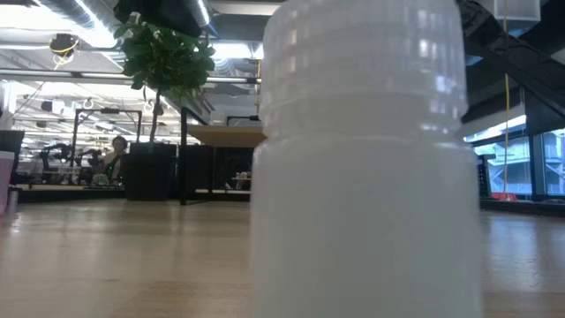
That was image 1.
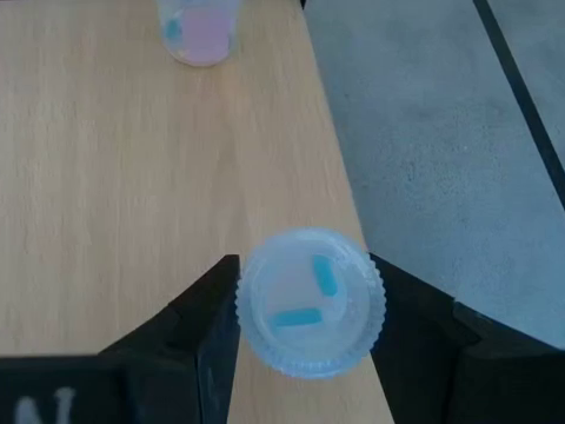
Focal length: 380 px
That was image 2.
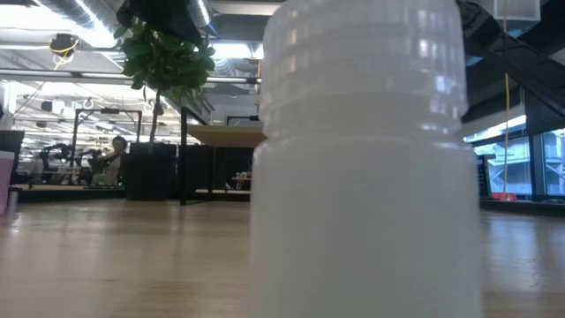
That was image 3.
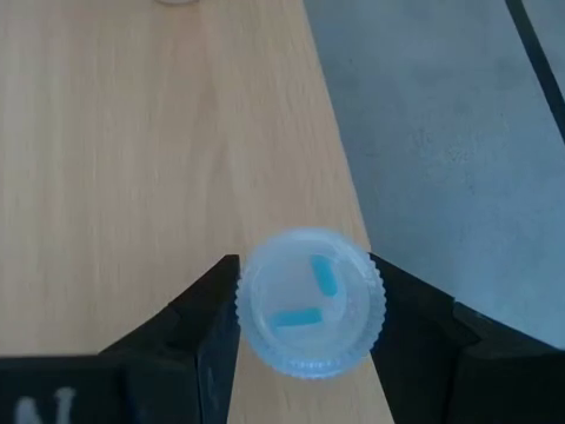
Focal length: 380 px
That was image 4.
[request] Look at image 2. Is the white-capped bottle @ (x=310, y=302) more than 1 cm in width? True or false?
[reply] true
